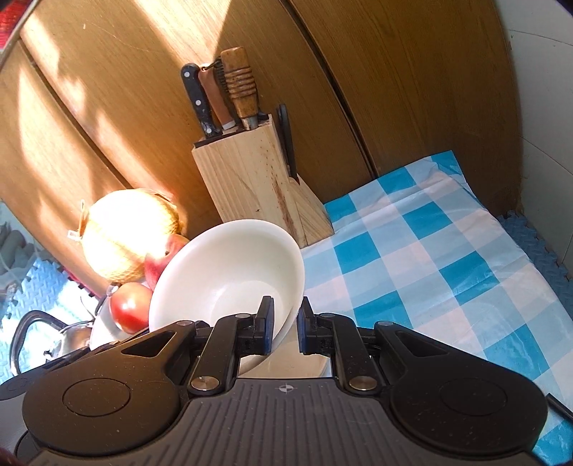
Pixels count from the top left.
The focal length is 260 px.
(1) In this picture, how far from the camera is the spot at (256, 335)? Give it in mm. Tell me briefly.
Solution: Estimated at 93 mm.
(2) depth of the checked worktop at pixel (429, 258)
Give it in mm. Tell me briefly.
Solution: Estimated at 292 mm.
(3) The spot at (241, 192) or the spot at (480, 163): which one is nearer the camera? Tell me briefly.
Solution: The closer one is the spot at (241, 192).
